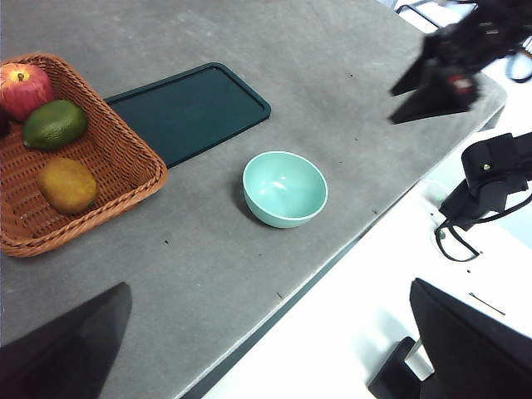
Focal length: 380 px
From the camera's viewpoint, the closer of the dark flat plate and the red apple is the red apple.
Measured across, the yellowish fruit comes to 0.07 m.
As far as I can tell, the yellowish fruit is 0.43 m from the camera.
